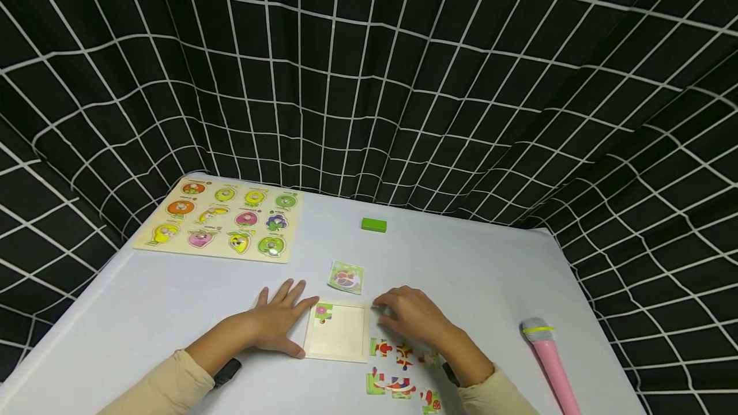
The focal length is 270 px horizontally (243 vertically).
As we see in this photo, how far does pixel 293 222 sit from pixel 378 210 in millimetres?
216

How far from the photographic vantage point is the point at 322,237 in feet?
2.031

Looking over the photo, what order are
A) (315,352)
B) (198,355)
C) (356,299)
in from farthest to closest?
(356,299)
(315,352)
(198,355)

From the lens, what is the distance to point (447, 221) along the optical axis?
28.78 inches

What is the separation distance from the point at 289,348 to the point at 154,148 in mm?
525

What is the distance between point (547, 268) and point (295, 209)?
0.642 metres

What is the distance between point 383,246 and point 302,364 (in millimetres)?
300

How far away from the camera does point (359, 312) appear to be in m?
0.519

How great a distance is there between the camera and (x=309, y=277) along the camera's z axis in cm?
55.5

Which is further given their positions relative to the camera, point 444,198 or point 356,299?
point 444,198

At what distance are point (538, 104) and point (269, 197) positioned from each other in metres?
0.604

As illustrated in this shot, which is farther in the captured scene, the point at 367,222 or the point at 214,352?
the point at 367,222

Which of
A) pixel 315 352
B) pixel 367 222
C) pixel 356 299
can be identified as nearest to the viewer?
pixel 315 352

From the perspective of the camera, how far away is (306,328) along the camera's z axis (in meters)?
0.484

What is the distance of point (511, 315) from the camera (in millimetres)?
574

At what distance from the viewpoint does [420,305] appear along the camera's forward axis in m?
0.437

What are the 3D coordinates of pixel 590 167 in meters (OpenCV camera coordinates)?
(0.559, -0.108, 0.673)

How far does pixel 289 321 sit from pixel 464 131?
1.631 ft

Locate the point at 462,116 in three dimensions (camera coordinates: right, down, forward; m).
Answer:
(0.187, -0.189, 0.516)

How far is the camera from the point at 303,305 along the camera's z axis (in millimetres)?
483

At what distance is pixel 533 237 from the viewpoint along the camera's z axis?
2.467ft

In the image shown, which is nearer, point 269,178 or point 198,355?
point 198,355

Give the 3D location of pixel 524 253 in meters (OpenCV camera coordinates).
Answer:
(0.414, 0.131, 0.703)
